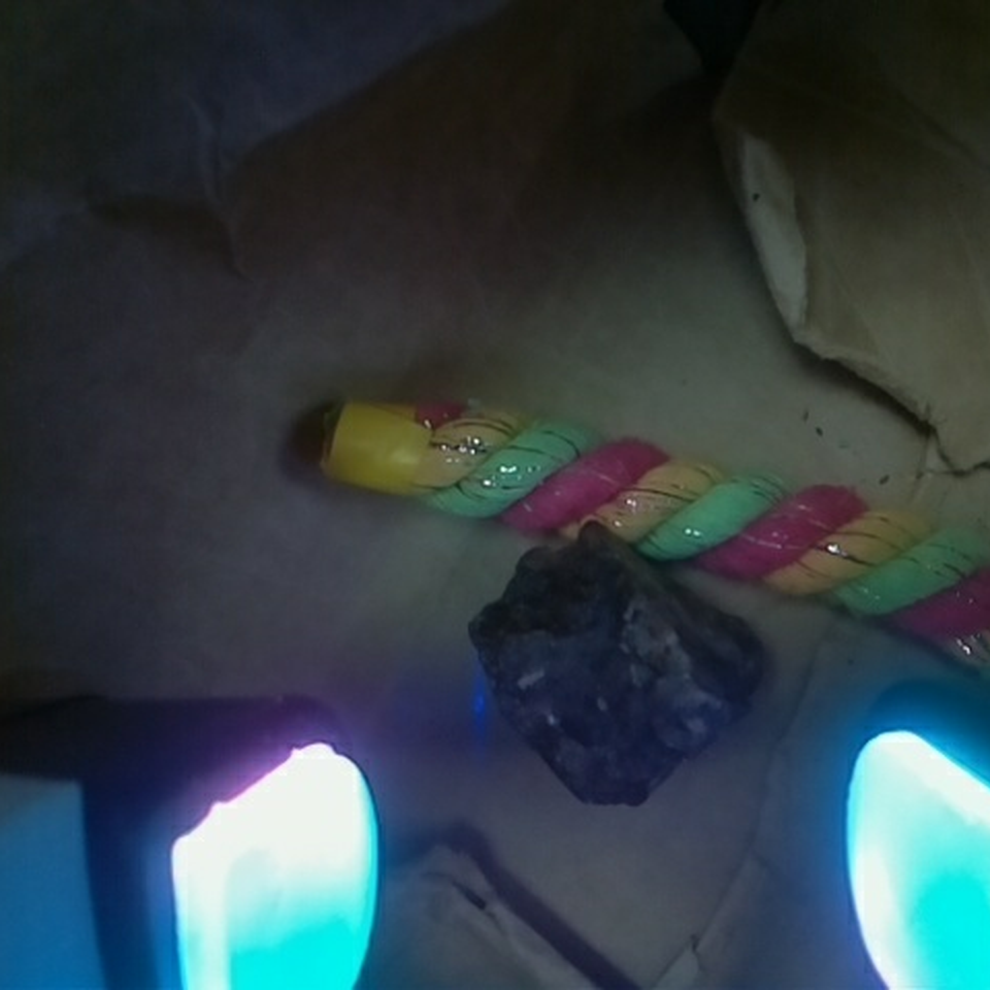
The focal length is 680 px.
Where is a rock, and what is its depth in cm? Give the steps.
Location: (613, 669)
Opposite edges: (522, 557), (698, 751)
Apparent size = sqrt((698 - 522)^2 + (751 - 557)^2) = 262 px
Physical size: about 3.7 cm
Distance = focal length * physical size / apparent size = 680 * 3.7 / 262 = 9.6 cm
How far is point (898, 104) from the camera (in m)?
0.126
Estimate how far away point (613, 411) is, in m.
0.122
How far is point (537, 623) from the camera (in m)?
0.092
